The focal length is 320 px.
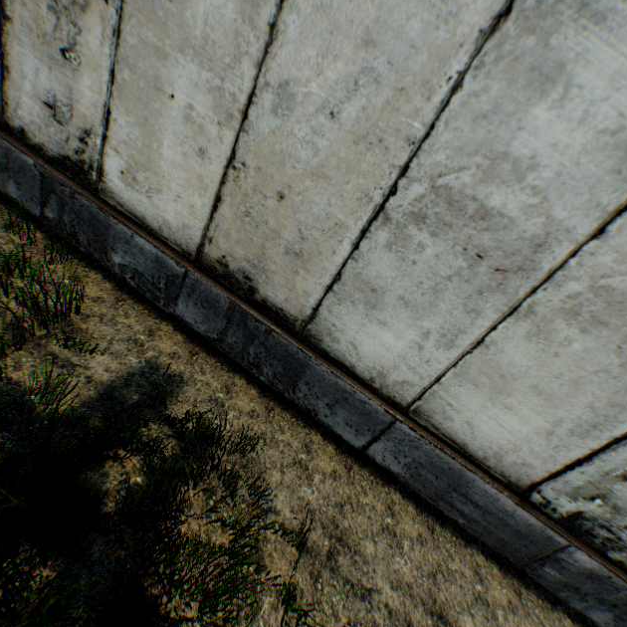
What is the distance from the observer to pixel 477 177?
79.7 inches

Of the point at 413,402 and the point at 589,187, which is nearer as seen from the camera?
the point at 589,187

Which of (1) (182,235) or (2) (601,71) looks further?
(1) (182,235)

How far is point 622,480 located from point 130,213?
189 inches

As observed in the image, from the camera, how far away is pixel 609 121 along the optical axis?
172 cm

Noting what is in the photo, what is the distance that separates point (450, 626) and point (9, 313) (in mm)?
4524

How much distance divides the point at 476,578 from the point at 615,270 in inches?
117

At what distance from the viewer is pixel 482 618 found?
9.04 feet

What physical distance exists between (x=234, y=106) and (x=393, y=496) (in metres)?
3.79

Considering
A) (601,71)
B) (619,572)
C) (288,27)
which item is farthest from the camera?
(619,572)

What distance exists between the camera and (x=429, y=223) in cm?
222

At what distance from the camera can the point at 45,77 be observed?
9.30ft

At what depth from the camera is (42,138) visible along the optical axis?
10.2 feet

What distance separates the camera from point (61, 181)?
320 cm

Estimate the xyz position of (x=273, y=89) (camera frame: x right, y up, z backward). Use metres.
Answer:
(-0.28, 1.58, -2.23)

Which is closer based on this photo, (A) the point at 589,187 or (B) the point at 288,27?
(A) the point at 589,187

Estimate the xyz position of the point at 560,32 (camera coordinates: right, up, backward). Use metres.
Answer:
(1.29, 1.46, -1.65)

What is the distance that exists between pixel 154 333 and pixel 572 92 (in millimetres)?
3744

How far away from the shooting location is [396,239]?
7.68 feet

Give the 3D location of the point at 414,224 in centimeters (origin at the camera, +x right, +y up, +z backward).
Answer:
(72, 63, -226)

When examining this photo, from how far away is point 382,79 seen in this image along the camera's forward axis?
1.99 metres

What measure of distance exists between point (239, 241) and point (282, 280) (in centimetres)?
51

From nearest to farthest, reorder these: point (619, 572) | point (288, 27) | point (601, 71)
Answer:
point (601, 71)
point (288, 27)
point (619, 572)
